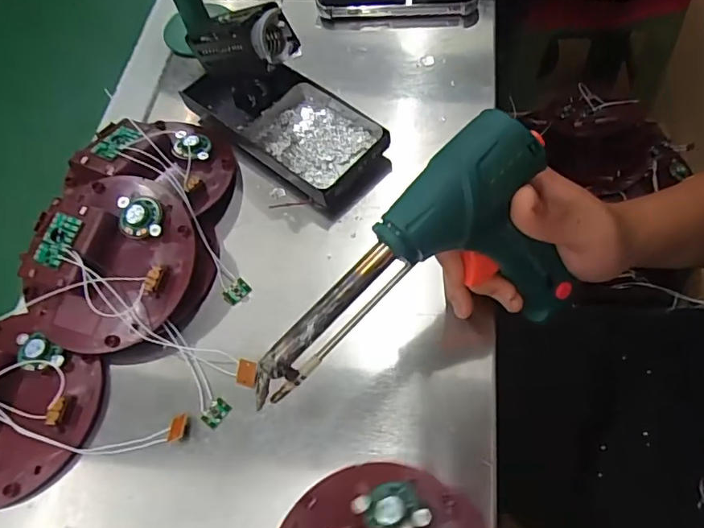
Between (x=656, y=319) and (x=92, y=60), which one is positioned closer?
(x=656, y=319)

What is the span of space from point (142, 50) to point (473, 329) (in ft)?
1.50

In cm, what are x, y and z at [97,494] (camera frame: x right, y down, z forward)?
(-15.1, 13.8, 31.5)

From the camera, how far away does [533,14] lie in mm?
872

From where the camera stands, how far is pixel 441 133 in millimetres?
411

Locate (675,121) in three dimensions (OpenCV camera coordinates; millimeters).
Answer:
(1193, -526, 1792)

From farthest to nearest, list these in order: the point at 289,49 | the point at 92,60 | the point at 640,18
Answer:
the point at 640,18
the point at 92,60
the point at 289,49

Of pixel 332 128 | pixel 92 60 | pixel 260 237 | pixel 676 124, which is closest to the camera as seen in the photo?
pixel 332 128

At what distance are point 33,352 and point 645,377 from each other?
44.5 centimetres

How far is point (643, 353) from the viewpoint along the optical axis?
40.2 centimetres

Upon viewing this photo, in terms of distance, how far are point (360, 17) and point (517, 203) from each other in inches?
12.50

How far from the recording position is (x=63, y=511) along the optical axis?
1.025 ft

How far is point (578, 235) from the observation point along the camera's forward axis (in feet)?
0.84

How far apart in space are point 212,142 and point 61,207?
11.9 cm

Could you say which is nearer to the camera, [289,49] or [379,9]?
[289,49]

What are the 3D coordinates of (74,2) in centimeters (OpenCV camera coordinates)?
(-33.6, -31.7, 63.7)

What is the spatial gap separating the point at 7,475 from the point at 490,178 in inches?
13.04

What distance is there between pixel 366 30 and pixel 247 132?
0.561 ft

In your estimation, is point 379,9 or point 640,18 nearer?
point 379,9

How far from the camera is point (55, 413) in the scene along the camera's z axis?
0.32m

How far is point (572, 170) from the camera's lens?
75.1 cm

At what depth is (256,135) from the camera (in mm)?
412

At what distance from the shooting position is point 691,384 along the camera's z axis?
366 millimetres
